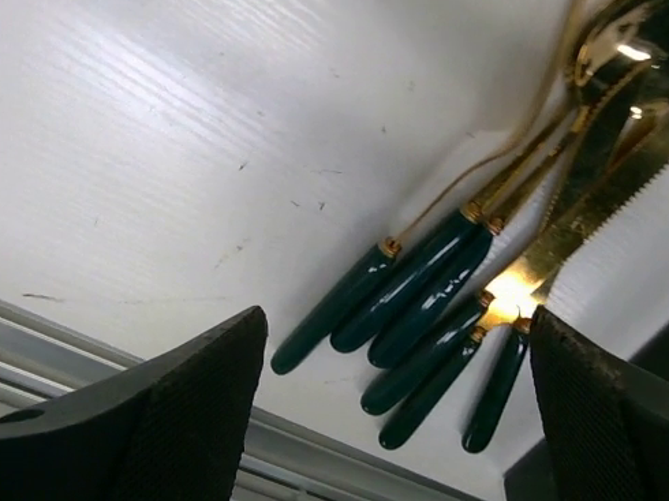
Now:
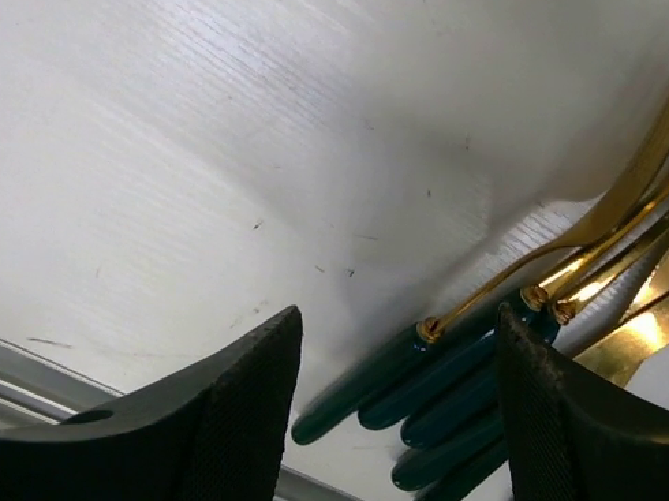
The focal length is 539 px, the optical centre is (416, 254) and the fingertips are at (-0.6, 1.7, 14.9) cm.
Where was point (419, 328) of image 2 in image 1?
[381, 245]
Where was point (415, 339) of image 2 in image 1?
[378, 255]
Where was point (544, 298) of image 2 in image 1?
[478, 212]
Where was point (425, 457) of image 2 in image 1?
[391, 379]
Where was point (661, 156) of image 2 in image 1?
[555, 88]
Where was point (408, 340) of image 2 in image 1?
[372, 258]
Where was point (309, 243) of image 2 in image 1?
[286, 181]
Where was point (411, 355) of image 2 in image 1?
[376, 272]
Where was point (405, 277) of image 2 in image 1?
[367, 203]
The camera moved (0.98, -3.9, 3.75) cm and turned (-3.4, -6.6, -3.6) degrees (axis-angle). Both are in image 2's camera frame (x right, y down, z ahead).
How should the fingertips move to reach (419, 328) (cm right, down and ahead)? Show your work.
Match in image 1: (381, 245)
Lens distortion: small
Corrected for the turn = (381, 245) rotated by (3.4, 6.6, 3.6) degrees = (445, 213)
Disparity in y = 213 - 328 = -115 px
Pixels from centre = 213 - 254 = -41 px
Depth = (focal length · move down - pixels from centre · move ahead) / disparity = (539 · (-3.9) - (-41) · 3.75) / (-115) = (-2102.1 - (-153.75)) / (-115) = -1948.35 / (-115) = 16.9 cm
Right of the camera = (x - centre x) · depth / focal length = (419 - 416) · 16.9 / 539 = 0.1 cm
Down from the camera = (y - centre y) · depth / focal length = (328 - 254) · 16.9 / 539 = 2.3 cm
Offset = (right, down, depth) - fingertips = (0.1, 2.3, 16.9) - (-0.6, 1.7, 14.9) = (0.7, 0.6, 2.0) cm
Between the fingers? no
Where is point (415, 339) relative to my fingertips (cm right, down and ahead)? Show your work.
Match in image 1: (378, 255)
Lens distortion: small
Corrected for the turn = (378, 255) rotated by (3.4, 6.6, 3.6) degrees = (441, 223)
Disparity in y = 223 - 339 = -116 px
Pixels from centre = 223 - 254 = -31 px
Depth = (focal length · move down - pixels from centre · move ahead) / disparity = (539 · (-3.9) - (-31) · 3.75) / (-116) = (-2102.1 - (-116.25)) / (-116) = -1985.85 / (-116) = 17.1 cm
Right of the camera = (x - centre x) · depth / focal length = (415 - 416) · 17.1 / 539 = 0.0 cm
Down from the camera = (y - centre y) · depth / focal length = (339 - 254) · 17.1 / 539 = 2.7 cm
Offset = (right, down, depth) - fingertips = (0.0, 2.7, 17.1) - (-0.6, 1.7, 14.9) = (0.6, 1.0, 2.2) cm
Between the fingers? no
